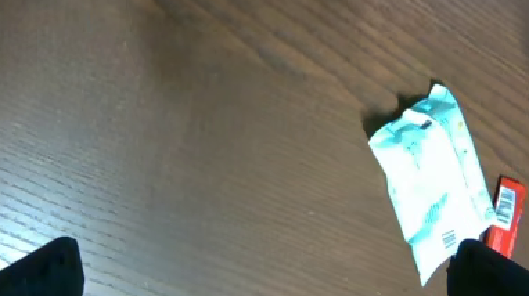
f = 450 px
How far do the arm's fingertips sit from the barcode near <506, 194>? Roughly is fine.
Approx. 35 cm
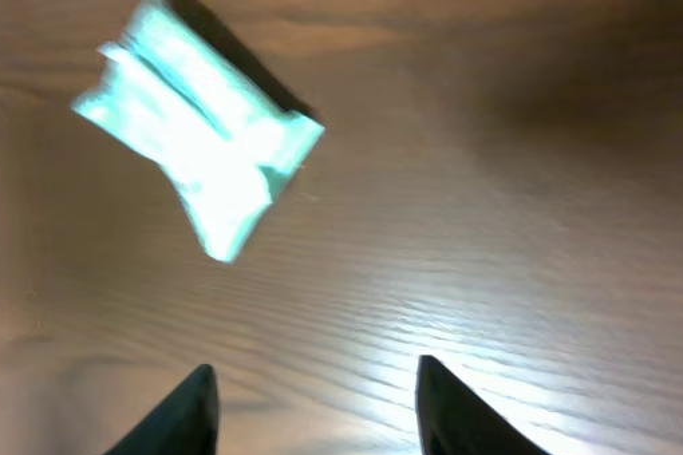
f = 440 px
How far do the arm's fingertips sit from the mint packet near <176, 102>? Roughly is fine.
Approx. 17 cm
